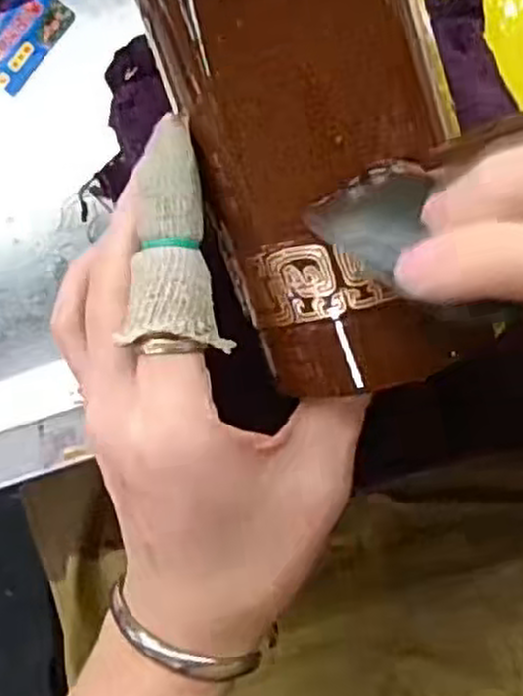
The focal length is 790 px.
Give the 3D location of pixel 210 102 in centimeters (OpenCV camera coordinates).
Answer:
(-1.5, -7.2, 22.8)

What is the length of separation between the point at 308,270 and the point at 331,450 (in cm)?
6.1

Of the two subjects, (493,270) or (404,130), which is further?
(404,130)

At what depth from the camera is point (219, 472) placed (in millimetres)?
228

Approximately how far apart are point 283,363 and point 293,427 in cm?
2.0

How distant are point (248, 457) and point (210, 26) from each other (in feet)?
0.418

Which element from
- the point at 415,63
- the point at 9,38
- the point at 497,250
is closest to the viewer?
the point at 497,250

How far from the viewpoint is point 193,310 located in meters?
0.221

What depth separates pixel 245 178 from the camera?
9.01 inches

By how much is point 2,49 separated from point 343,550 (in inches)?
12.10

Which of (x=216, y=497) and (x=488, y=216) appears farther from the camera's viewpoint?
(x=216, y=497)

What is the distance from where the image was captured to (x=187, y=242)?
0.737ft

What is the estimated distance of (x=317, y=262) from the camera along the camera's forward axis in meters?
0.221

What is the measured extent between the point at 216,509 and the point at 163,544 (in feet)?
0.076

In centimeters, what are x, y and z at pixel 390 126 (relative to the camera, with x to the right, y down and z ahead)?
(3.7, -6.4, 22.7)

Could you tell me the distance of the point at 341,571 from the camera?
16.83 inches

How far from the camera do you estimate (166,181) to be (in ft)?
0.736

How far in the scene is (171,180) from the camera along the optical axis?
0.735ft

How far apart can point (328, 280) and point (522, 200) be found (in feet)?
0.217

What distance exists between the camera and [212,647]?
0.824ft

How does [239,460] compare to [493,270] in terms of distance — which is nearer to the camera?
[493,270]

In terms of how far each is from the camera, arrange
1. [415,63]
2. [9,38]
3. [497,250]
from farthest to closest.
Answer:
[9,38] > [415,63] > [497,250]

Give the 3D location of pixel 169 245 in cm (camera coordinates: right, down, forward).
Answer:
(-2.6, -2.9, 22.3)
